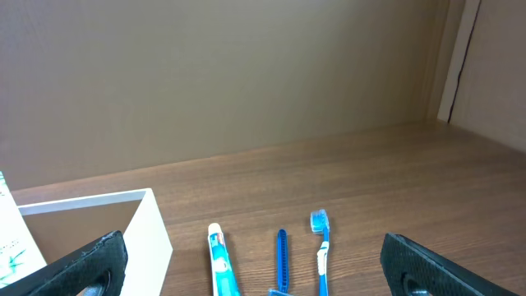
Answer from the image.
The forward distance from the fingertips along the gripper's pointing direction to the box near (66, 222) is 7 in.
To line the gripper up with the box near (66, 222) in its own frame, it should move 9 in to the left and 6 in down.
